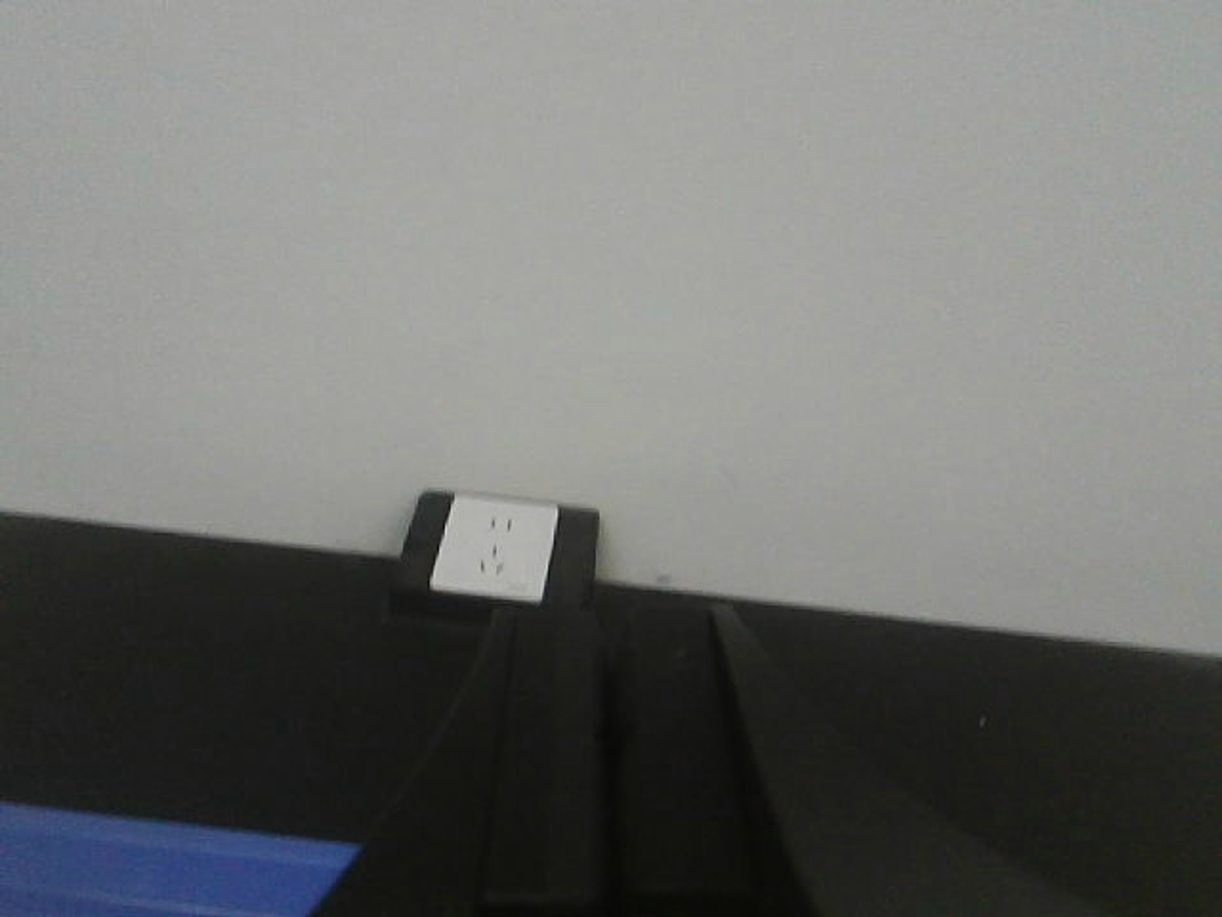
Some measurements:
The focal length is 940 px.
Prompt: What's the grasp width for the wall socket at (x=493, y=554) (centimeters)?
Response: 8.5

